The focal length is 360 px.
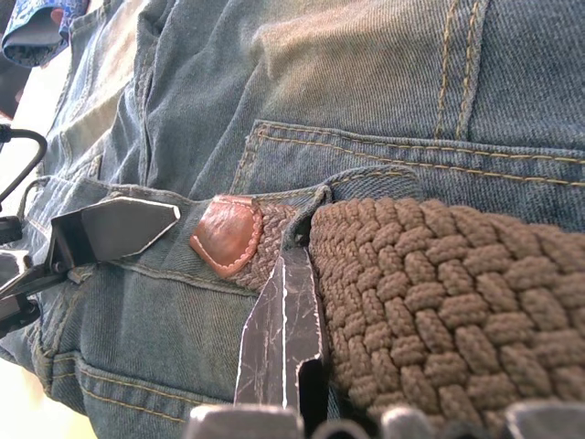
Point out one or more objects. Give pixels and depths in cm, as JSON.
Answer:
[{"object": "braided belt", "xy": [439, 293], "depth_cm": 6.1}]

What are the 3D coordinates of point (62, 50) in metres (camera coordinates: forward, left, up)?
(0.534, 0.347, 0.252)

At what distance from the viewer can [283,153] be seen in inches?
6.13

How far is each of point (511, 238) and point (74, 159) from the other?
37.5 centimetres

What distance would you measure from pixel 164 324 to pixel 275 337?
0.114 meters

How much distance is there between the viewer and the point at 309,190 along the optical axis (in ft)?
0.442

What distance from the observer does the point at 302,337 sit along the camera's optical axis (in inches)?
2.45

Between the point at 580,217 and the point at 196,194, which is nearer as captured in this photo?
the point at 580,217

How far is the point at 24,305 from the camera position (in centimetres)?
17.6

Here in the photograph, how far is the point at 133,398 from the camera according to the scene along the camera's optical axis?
16.0 cm

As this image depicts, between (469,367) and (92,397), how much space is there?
0.177 meters

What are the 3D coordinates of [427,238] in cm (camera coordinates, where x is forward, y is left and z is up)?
(6.4, -2.4, -0.4)

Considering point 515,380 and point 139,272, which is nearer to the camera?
point 515,380

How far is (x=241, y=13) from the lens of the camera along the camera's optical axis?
0.674 feet

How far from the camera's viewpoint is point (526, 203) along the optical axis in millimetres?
93

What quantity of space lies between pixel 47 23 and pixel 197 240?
56.0 centimetres

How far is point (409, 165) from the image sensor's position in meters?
0.115

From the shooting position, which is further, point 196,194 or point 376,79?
point 196,194
